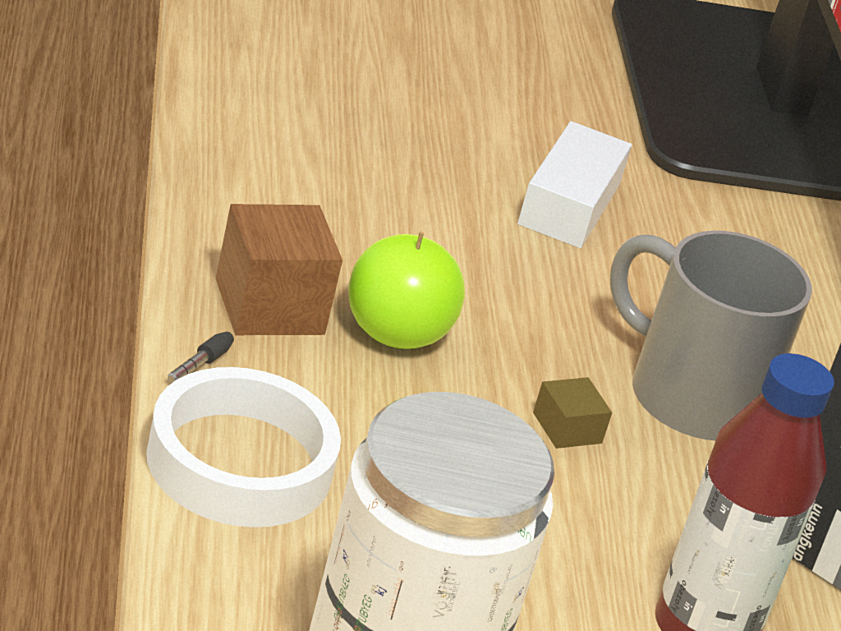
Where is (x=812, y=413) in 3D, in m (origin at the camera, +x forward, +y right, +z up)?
(1.120, 0.176, -0.044)

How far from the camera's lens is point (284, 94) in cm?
152.3

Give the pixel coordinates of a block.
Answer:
(574, 184)

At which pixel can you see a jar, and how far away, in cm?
(438,520), 104.1 cm

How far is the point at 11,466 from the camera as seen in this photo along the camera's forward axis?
8.098 feet

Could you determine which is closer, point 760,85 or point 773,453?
point 773,453

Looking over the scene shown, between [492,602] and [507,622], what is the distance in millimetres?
24

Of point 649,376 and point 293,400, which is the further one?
point 649,376

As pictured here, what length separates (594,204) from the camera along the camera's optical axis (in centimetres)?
144.0

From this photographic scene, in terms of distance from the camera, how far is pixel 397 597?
1.065 m

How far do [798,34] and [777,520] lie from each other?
522mm

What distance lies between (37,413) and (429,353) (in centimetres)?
126.5

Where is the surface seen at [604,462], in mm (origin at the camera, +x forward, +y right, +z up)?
(1298, 96, -77)

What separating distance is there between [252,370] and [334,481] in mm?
71

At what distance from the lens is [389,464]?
3.450 ft

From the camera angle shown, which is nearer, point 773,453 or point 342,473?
point 773,453

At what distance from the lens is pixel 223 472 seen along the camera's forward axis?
1191 millimetres

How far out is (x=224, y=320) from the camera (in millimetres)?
1328

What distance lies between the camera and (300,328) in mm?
1328
